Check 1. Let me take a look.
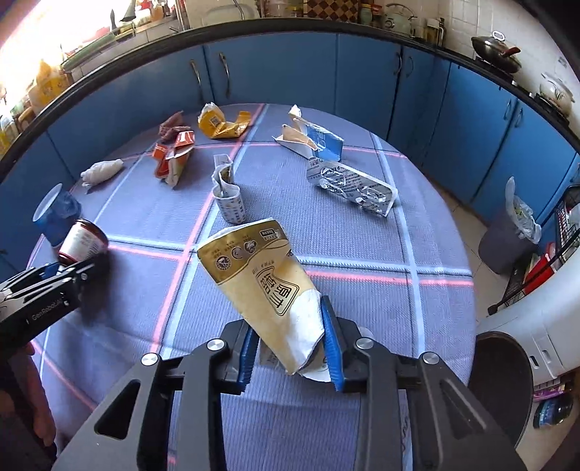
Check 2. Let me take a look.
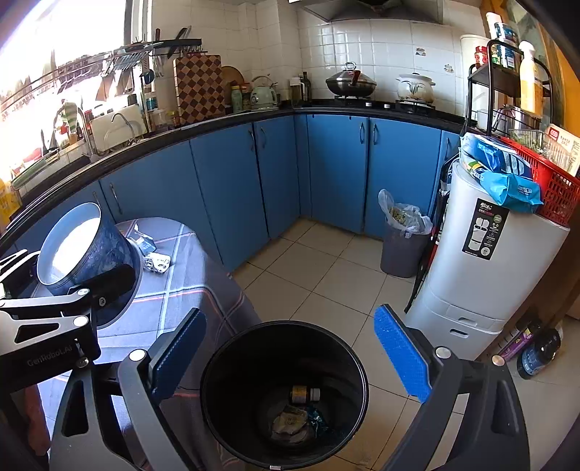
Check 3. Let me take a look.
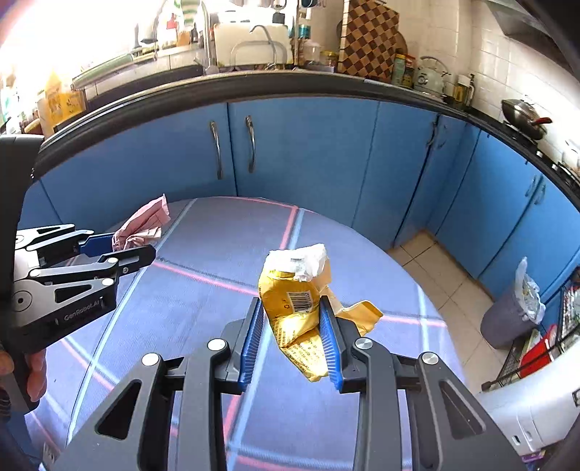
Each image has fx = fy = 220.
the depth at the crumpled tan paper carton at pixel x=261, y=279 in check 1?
Approx. 0.096 m
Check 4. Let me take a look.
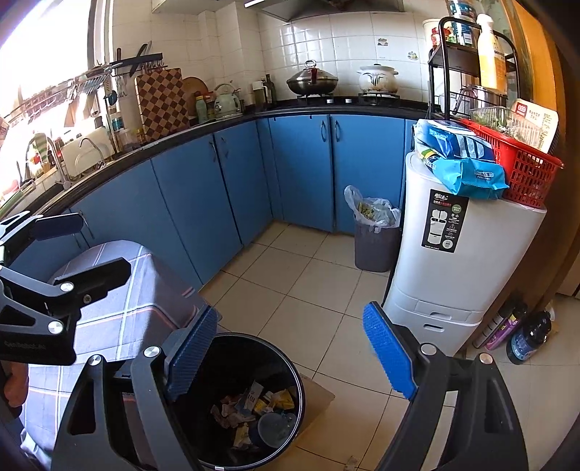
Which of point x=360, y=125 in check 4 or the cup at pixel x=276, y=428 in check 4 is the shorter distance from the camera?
The cup at pixel x=276, y=428 in check 4
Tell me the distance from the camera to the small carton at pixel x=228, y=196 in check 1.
Approx. 0.163 m
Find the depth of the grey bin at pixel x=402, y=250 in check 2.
Approx. 0.978 m
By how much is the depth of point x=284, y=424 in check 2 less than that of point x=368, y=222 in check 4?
0.598 m
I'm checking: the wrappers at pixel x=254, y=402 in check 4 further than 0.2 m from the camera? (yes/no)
Yes
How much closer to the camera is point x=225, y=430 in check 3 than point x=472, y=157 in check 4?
0.136 m
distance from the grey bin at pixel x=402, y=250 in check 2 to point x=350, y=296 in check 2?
Approx. 0.341 m
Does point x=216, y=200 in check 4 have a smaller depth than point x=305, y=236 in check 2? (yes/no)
Yes
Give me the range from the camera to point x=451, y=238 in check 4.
Approx. 0.368 m
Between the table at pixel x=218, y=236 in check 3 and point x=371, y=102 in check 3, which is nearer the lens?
The table at pixel x=218, y=236 in check 3
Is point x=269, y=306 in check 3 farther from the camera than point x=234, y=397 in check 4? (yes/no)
No
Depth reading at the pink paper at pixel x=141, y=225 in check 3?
Approx. 0.164 m
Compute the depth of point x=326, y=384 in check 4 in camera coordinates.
Approx. 0.692 m
